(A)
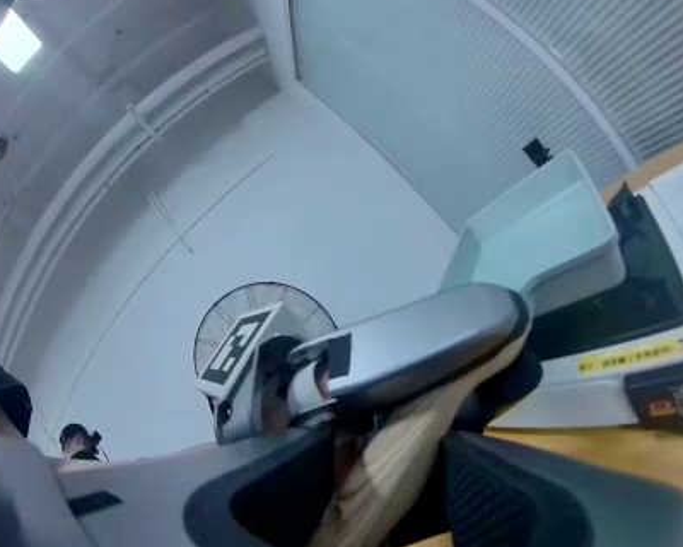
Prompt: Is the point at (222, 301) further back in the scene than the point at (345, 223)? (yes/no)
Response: No

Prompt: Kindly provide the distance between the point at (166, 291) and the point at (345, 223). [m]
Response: 1.42 m

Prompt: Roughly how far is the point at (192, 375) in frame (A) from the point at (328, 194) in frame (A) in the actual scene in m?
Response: 1.63 m

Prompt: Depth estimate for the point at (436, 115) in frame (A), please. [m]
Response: 1.05 m

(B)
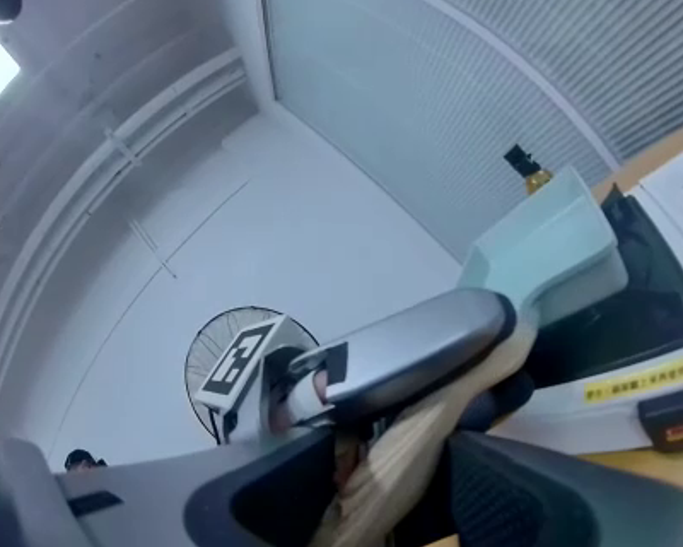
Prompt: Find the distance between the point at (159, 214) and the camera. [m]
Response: 1.92 m

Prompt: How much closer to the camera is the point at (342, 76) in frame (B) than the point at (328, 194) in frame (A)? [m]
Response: 0.68 m

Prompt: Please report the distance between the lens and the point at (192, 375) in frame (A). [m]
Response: 1.71 m

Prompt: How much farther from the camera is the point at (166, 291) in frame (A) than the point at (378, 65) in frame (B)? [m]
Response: 0.86 m

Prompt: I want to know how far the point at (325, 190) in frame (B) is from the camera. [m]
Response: 1.87 m

